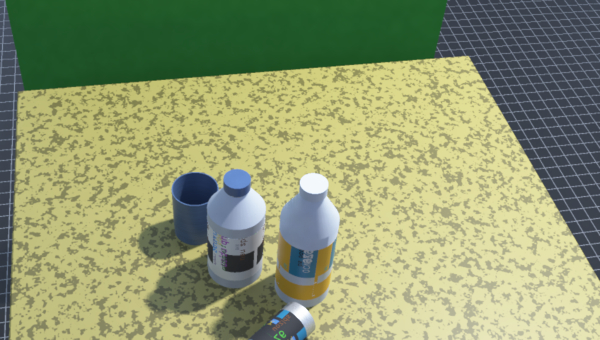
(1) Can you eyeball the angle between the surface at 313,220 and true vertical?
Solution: 29 degrees
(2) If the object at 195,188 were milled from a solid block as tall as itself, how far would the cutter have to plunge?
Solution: 0.071 m
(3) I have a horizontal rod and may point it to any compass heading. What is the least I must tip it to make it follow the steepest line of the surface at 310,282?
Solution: 90 degrees
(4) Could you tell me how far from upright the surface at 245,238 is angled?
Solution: 0 degrees
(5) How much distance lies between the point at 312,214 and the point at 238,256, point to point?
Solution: 0.117 m
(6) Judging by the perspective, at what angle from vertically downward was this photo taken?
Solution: 45 degrees
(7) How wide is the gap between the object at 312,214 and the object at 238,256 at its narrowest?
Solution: 0.019 m
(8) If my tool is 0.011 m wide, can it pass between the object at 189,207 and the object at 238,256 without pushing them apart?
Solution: Yes
